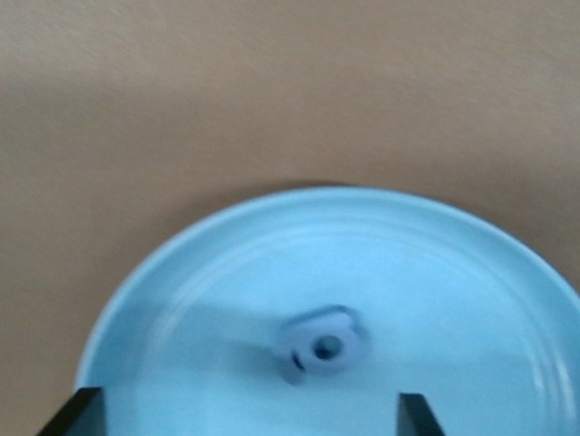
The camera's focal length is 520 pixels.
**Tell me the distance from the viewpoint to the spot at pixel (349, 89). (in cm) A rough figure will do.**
18 centimeters or so.

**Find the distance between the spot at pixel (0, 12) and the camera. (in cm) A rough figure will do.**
Roughly 18 centimeters from the viewpoint.

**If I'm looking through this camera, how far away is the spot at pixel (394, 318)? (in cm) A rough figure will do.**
I'd estimate 19 centimeters.

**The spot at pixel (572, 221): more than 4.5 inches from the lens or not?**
Yes.

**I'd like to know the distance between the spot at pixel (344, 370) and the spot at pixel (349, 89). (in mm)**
It's about 102 millimeters.

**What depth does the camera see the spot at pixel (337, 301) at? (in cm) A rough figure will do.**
It's roughly 19 centimeters from the lens.

